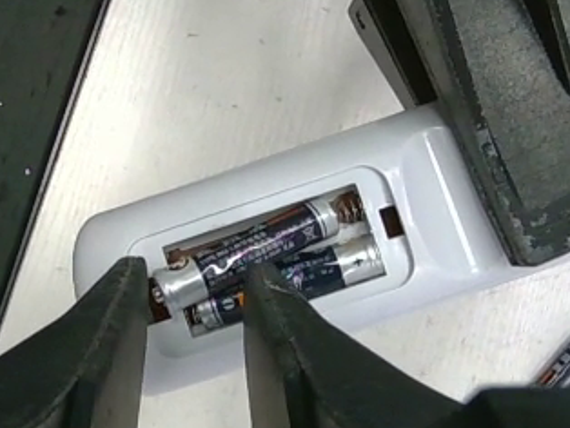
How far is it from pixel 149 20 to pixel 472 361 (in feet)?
0.735

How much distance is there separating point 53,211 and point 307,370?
10.25 inches

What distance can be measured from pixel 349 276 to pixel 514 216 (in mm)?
36

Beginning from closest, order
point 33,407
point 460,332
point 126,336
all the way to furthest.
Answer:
point 33,407, point 126,336, point 460,332

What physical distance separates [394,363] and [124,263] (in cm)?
23.1

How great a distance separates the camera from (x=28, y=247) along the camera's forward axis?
32.2cm

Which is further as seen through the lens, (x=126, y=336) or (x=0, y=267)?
(x=0, y=267)

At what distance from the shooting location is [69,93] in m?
0.328

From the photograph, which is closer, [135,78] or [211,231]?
[211,231]

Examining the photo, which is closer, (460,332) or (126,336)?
(126,336)

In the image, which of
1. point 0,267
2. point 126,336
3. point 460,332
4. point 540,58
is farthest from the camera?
point 460,332

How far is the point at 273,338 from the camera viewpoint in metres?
0.103

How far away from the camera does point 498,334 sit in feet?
1.166

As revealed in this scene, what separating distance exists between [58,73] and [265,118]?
101 mm

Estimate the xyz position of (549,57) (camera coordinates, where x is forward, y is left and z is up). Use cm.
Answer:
(15.1, -5.4, 3.2)

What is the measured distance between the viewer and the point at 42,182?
0.324 meters

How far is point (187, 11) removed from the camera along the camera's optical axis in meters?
0.339

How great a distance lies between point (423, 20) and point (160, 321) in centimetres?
8.4

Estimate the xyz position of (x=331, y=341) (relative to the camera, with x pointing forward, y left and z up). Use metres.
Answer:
(0.102, -0.006, -0.018)

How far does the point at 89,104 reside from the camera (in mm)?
329

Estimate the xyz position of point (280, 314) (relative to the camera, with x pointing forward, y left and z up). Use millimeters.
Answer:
(112, 1, -16)

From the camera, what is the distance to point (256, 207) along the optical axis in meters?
0.159

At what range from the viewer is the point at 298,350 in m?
0.097
